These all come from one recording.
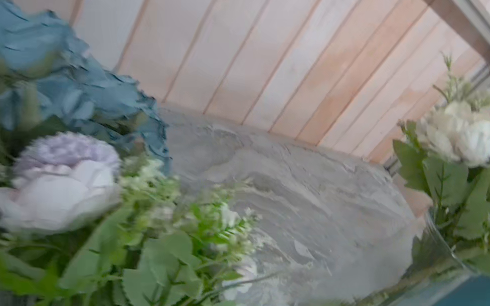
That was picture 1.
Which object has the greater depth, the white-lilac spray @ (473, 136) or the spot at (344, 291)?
Of the white-lilac spray @ (473, 136) and the spot at (344, 291), the one farther from the camera is the spot at (344, 291).
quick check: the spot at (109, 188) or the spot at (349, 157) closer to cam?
Of the spot at (109, 188) and the spot at (349, 157), the one in front from the camera's view is the spot at (109, 188).
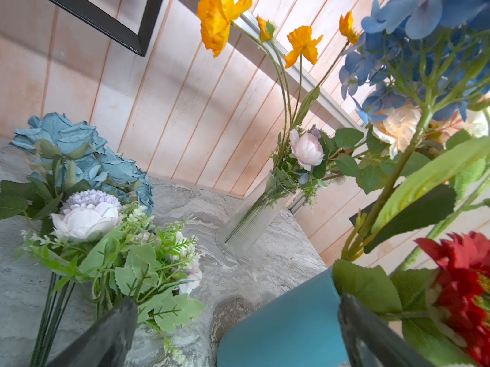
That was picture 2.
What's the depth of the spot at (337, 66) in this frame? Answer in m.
The spot at (337, 66) is at a depth of 0.593 m.
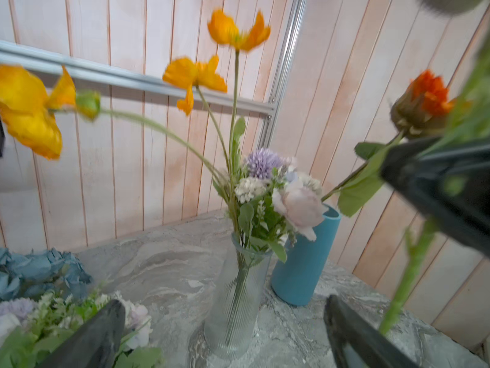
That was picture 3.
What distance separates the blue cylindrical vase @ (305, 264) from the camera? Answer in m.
The depth of the blue cylindrical vase @ (305, 264) is 0.441 m.
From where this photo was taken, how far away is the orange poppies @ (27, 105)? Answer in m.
Relative to the camera, the orange poppies @ (27, 105) sit at a depth of 0.142 m.
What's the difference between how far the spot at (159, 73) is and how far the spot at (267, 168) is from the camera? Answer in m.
Behind the spot at (267, 168), at a greater camera distance, sits the spot at (159, 73), by 0.204 m.
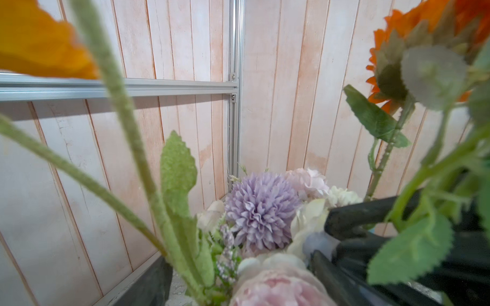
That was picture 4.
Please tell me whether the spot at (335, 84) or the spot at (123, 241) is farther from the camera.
Looking at the spot at (335, 84) and the spot at (123, 241), the one further back is the spot at (335, 84).
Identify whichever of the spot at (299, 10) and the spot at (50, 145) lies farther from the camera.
Comparing the spot at (299, 10) with the spot at (50, 145), the object at greater depth is the spot at (299, 10).
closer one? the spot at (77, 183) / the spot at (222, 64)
In the depth comparison of the spot at (77, 183) and the spot at (222, 64), the closer one is the spot at (77, 183).
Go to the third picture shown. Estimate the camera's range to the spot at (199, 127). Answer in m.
The spot at (199, 127) lies at roughly 0.641 m from the camera.
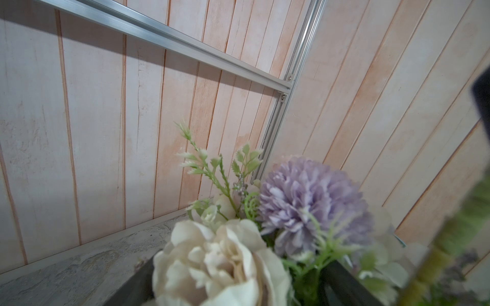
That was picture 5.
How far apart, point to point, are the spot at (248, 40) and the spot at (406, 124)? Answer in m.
The segment joining the spot at (248, 40) and the spot at (406, 124) has a length of 0.457 m.
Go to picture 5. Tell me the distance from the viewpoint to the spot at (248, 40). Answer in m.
The camera sees the spot at (248, 40) at a depth of 0.443 m.
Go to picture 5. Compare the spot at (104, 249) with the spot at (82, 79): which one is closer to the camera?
Of the two, the spot at (104, 249) and the spot at (82, 79), the one nearest the camera is the spot at (82, 79).
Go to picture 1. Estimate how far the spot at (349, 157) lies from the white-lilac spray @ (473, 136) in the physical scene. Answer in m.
The direct distance between the white-lilac spray @ (473, 136) and the spot at (349, 157) works out to 0.537 m.
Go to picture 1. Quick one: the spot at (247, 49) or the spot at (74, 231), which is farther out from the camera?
Of the spot at (74, 231) and the spot at (247, 49), the more remote from the camera is the spot at (247, 49).
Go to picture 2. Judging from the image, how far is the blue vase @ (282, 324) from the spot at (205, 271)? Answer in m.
Between the blue vase @ (282, 324) and the spot at (205, 271), the distance is 0.206 m.
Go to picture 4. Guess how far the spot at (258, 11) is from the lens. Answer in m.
Looking through the camera, the spot at (258, 11) is about 0.558 m away.
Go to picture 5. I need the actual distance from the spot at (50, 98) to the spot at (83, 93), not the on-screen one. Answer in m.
The spot at (83, 93) lies at a distance from the spot at (50, 98) of about 0.038 m.
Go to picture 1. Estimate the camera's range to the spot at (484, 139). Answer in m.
The picture puts the spot at (484, 139) at a depth of 0.223 m.
